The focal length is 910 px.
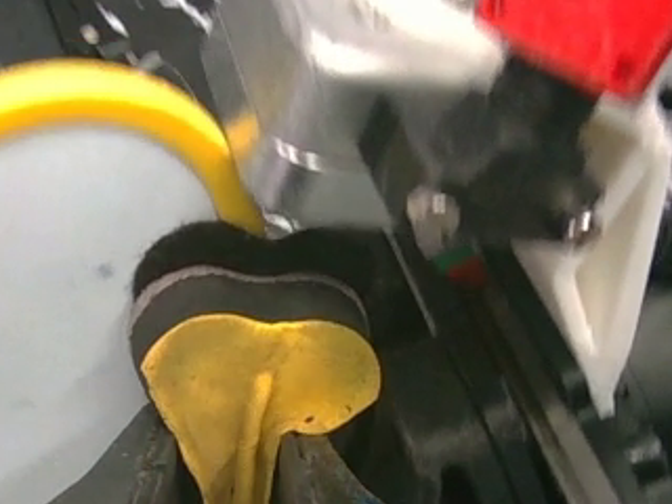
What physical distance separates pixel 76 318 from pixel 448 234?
6.1cm

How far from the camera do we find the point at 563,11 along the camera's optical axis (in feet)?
0.311

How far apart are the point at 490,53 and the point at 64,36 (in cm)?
39.8

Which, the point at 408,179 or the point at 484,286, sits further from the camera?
the point at 484,286

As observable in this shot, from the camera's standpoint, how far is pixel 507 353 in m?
0.144

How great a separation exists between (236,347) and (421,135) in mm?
40

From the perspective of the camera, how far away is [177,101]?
0.121 meters

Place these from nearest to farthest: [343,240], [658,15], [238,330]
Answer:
[658,15], [238,330], [343,240]

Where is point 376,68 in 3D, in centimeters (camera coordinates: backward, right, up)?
(-9.9, 0.4, 1.9)

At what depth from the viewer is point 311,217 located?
11.2cm

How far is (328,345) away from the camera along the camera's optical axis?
126 millimetres

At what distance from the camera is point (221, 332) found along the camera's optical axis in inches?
4.76

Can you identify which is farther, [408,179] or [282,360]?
[282,360]

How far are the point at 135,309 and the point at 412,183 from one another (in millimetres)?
46

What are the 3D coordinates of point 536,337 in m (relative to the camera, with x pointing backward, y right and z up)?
(-0.140, 0.030, -0.013)

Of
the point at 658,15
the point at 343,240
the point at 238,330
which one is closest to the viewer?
the point at 658,15

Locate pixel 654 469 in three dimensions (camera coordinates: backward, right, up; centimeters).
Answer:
(-13.6, 4.6, -3.2)

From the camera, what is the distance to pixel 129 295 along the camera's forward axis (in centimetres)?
13.7

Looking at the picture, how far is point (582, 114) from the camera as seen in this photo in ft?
0.337

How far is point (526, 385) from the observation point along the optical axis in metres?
0.141

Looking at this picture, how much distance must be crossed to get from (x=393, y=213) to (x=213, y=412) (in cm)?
3.9

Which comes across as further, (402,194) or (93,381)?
(93,381)

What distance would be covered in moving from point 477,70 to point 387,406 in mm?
62
